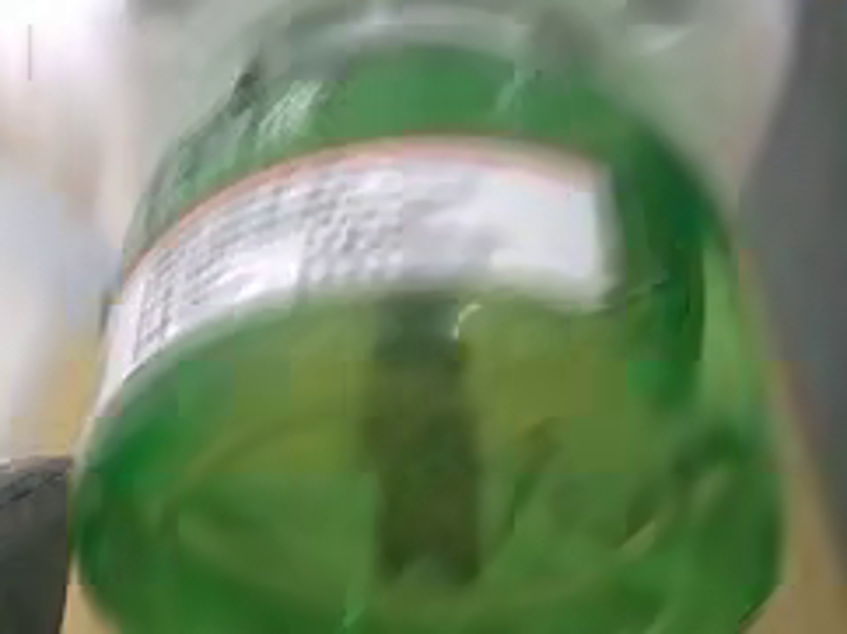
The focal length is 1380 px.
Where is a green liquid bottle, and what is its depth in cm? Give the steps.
Pixel: (288, 537)
Edges: (103, 381), (761, 381)
Size in pixels = 761 - 103 = 658 px
True size ≈ 4.6 cm
Depth = focal length · true size / size in pixels = 1380 · 4.6 / 658 = 9.6 cm
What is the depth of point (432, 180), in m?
0.092
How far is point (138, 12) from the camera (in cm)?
10.6
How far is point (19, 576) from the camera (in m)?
0.090
